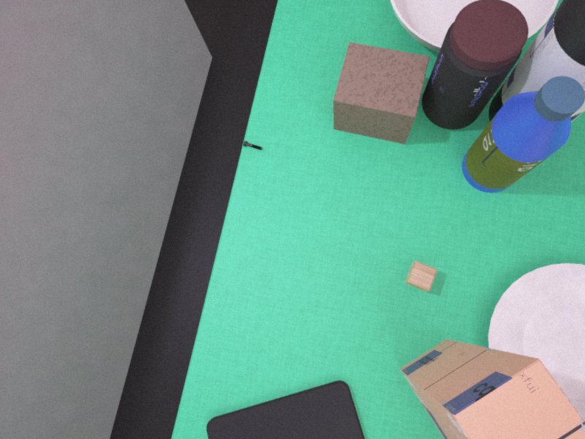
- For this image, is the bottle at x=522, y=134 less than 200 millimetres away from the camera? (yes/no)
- No.
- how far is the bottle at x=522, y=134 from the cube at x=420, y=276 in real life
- 159 millimetres.
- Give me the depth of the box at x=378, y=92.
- 427 millimetres.
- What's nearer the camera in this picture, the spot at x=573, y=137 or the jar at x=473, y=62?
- The jar at x=473, y=62.
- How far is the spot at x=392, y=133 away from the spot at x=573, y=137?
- 196 millimetres.
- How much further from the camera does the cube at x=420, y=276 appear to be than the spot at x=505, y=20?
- 71 millimetres.
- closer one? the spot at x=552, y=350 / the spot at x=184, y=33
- The spot at x=552, y=350.
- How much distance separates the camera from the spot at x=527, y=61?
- 384 millimetres.
